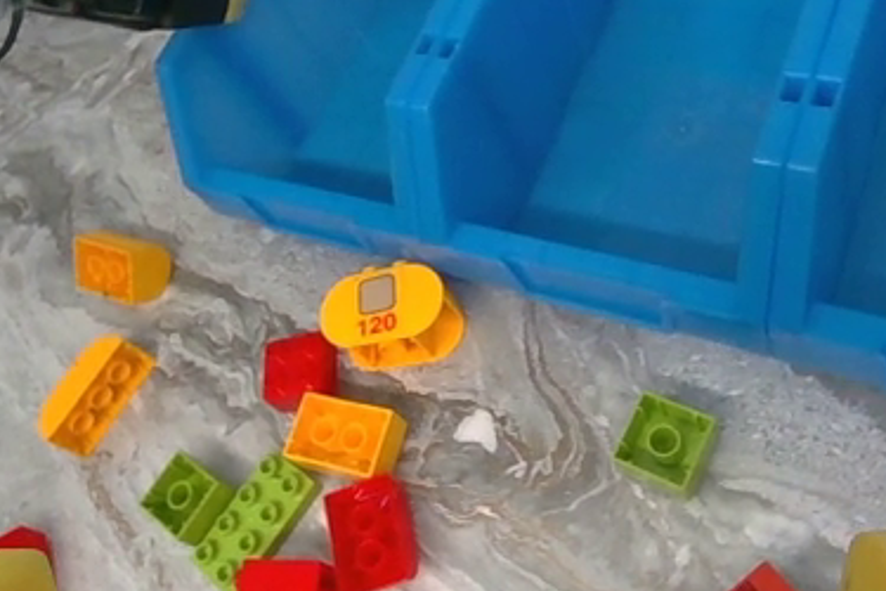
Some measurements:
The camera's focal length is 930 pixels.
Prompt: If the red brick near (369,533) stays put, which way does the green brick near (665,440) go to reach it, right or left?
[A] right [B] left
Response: [B] left

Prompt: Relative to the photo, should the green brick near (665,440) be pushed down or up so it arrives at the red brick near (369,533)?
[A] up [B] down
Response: [B] down

